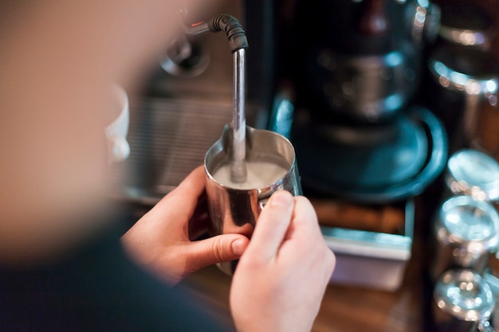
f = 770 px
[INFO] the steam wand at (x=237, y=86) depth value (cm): 64.7
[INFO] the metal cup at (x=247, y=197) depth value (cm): 64.1
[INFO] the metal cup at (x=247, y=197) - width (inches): 3.3
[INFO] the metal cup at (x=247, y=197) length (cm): 12.6
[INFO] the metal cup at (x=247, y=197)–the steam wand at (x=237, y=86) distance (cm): 9.3
